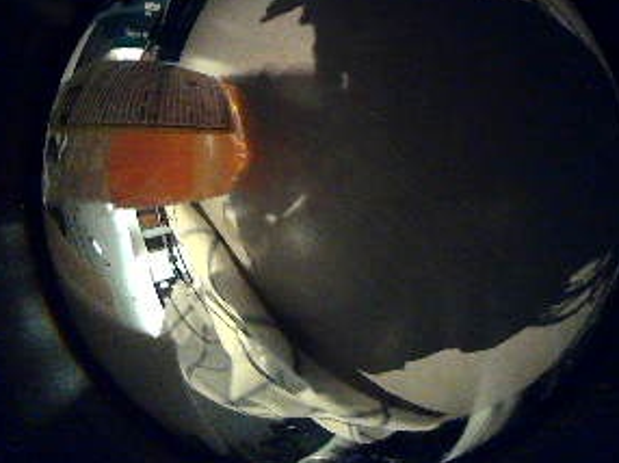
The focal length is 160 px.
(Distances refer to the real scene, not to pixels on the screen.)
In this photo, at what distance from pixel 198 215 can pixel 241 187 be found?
75mm

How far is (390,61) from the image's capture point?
21mm

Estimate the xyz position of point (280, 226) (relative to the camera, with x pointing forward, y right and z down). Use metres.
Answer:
(0.067, -0.012, -0.002)

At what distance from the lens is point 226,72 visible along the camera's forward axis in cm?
6.5

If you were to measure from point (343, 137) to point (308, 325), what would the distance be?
86mm

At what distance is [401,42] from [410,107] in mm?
19

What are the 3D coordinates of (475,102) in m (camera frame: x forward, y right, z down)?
(0.015, 0.034, -0.024)

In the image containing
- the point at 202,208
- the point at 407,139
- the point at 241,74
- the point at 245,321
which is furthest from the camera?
the point at 202,208

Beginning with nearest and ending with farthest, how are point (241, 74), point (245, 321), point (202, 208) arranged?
point (241, 74) → point (245, 321) → point (202, 208)

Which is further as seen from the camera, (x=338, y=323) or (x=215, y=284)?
(x=215, y=284)

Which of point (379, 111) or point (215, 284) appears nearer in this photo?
point (379, 111)

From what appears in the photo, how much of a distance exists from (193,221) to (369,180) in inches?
5.30

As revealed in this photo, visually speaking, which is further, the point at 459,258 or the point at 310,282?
the point at 310,282

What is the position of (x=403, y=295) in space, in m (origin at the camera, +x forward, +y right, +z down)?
(0.043, 0.026, 0.020)

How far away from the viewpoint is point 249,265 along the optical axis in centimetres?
9.6

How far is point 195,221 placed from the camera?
118 mm

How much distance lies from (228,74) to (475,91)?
0.397ft

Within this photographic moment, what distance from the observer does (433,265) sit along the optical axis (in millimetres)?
34

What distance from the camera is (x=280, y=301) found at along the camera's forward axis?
0.292 ft

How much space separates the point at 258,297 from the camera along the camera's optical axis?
0.315ft

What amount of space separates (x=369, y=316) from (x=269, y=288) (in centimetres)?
5.6

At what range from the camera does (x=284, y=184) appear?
0.06m

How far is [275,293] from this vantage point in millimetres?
88
